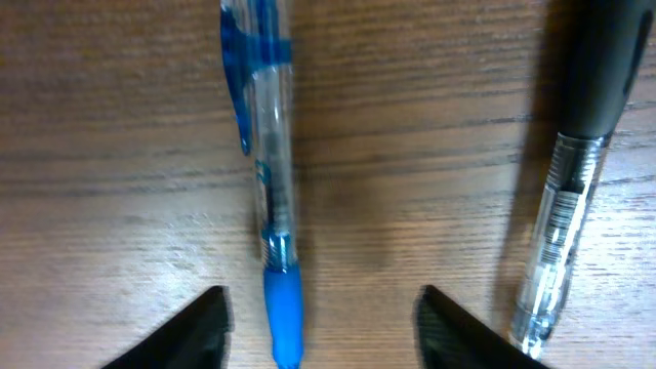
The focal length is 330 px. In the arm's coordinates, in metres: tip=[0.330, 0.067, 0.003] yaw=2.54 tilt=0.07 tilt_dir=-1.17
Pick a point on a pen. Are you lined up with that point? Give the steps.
Pen: pixel (602, 70)
Where the gripper would land: (328, 273)
Gap right in the image ≈ 0.057 m
Gap up in the image ≈ 0.063 m
Image right, in the arm's axes = (cos(yaw), sin(yaw)) = (cos(2.54), sin(2.54)) = (-0.824, 0.566)
Image up, in the arm's axes = (-sin(yaw), cos(yaw)) = (-0.566, -0.824)
Move = gap right * image right + gap up * image up = 0.057 * (-0.824, 0.566) + 0.063 * (-0.566, -0.824) = (-0.083, -0.020) m
Goal = tip + move = (0.330, 0.067) + (-0.083, -0.020) = (0.247, 0.047) m
Length of the move = sqrt((-0.083)^2 + (-0.020)^2) = 0.085 m
Lined up (within 0.02 m)? 0.085 >= 0.02, so no
